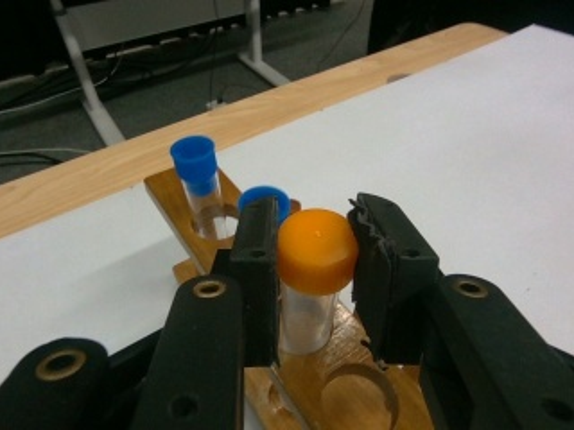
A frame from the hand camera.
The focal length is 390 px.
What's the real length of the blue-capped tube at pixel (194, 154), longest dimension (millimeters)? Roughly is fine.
Approximately 42 millimeters.
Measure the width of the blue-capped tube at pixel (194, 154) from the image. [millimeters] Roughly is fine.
I'd estimate 13 millimeters.
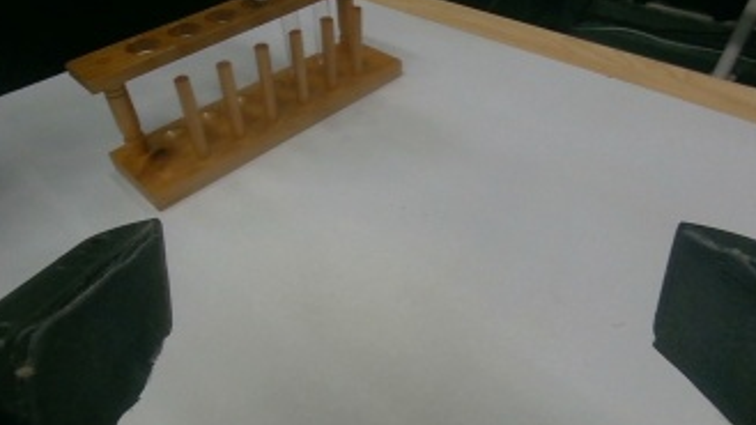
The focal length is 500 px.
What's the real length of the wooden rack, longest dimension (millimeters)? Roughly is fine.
Approximately 199 millimeters.
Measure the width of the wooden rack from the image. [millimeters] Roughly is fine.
I'd estimate 102 millimeters.
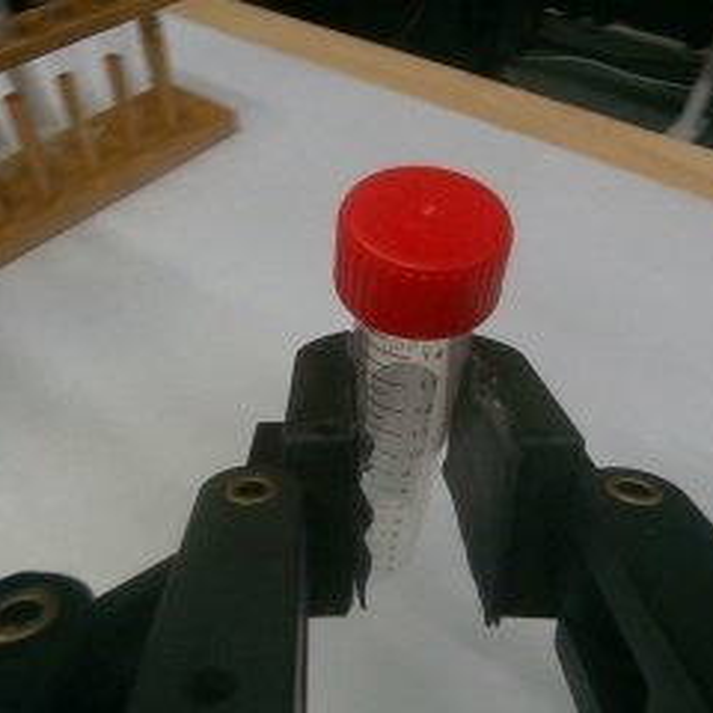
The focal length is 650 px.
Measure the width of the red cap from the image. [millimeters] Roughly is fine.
I'd estimate 16 millimeters.
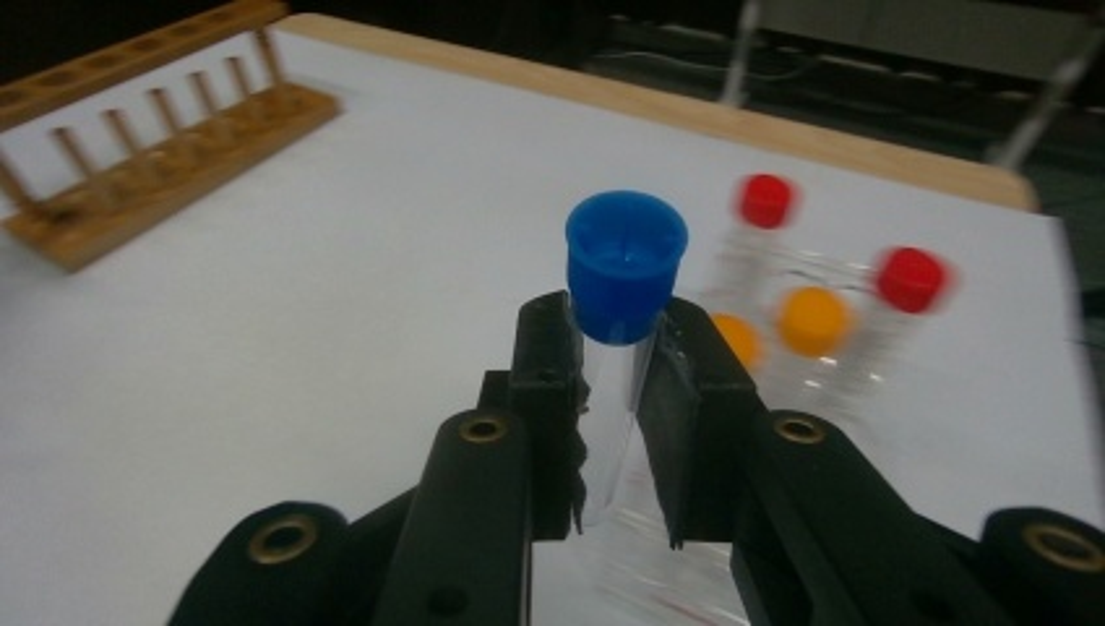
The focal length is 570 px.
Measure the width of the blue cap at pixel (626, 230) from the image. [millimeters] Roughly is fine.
I'd estimate 14 millimeters.
